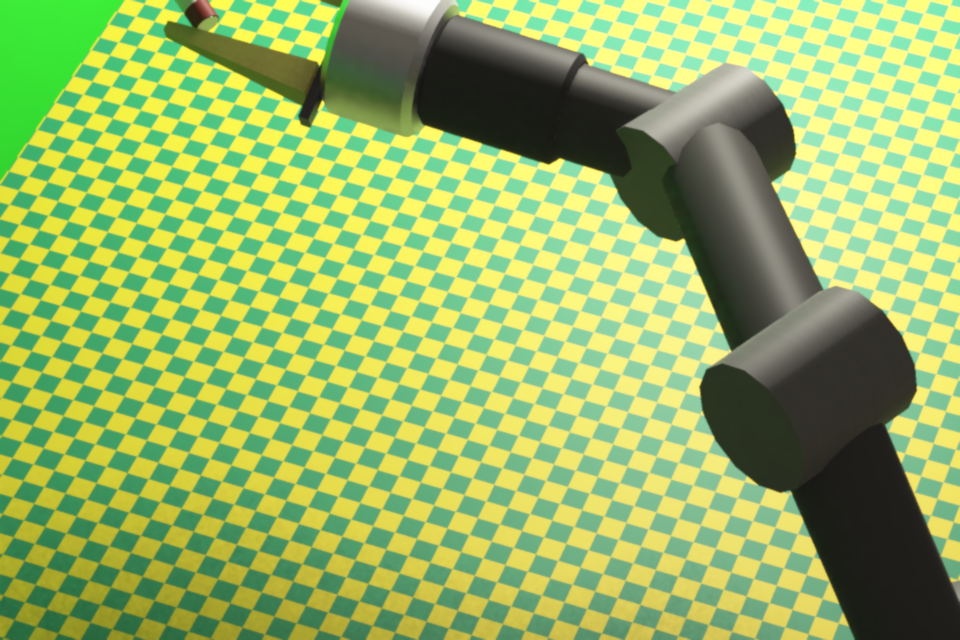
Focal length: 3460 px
Please report the distance between the lens and pixel (x=708, y=354). A rough figure will do. Answer: Approximately 1.9 m
From the camera, how far is pixel (x=530, y=341)? A rough figure will do. Answer: Approximately 1.9 m
the depth at pixel (x=726, y=186)? A rough figure will do. Answer: Approximately 1.7 m
Which is the more faraway one, pixel (x=0, y=589) or pixel (x=863, y=358)? Answer: Pixel (x=0, y=589)
Estimate, in the real 3D scene, the distance from pixel (x=758, y=89) to pixel (x=0, y=589). A rough figure will do. Answer: Approximately 0.5 m
How far apart are pixel (x=863, y=358) and pixel (x=726, y=186) in real space, point to point? A rough figure will do. Answer: Approximately 0.2 m
Can you tell how far pixel (x=758, y=89) is from the camera? A rough figure will do. Answer: Approximately 1.7 m
